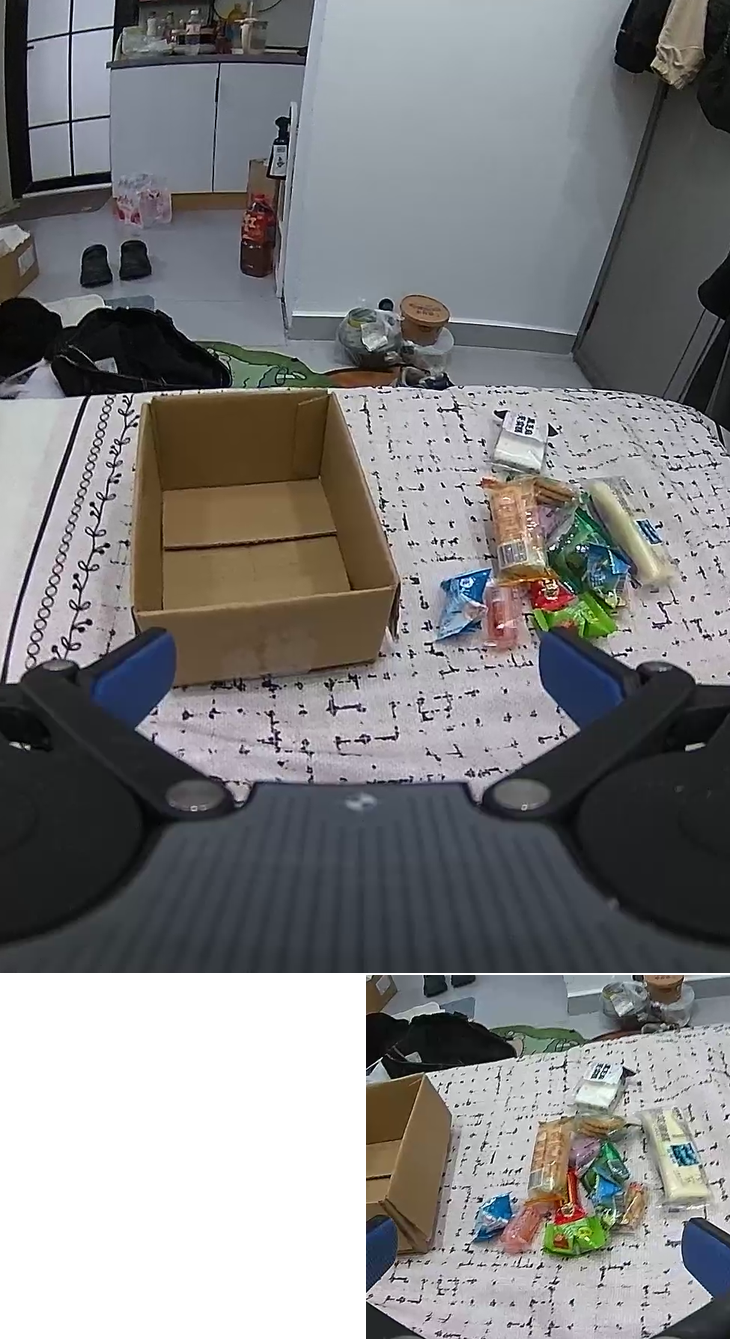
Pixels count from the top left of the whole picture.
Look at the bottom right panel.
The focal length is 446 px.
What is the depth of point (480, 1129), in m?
0.590
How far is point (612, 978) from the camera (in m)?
1.567
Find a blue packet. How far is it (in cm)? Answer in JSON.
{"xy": [492, 1214], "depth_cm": 44.8}
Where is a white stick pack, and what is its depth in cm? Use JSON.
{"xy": [675, 1154], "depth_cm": 43.2}
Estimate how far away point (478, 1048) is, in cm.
136.2
